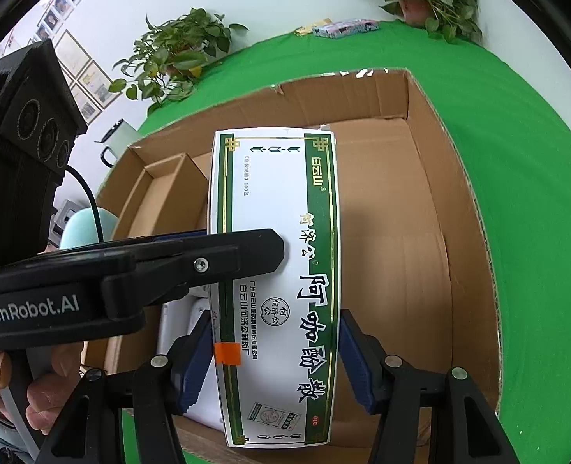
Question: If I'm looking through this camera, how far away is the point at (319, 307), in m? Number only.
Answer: 0.097

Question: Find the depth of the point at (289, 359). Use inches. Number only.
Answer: 3.6

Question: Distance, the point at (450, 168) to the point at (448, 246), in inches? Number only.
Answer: 2.3

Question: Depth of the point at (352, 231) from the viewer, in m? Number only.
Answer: 0.191

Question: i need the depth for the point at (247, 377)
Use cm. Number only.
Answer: 9.0

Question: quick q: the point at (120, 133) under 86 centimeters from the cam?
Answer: Yes

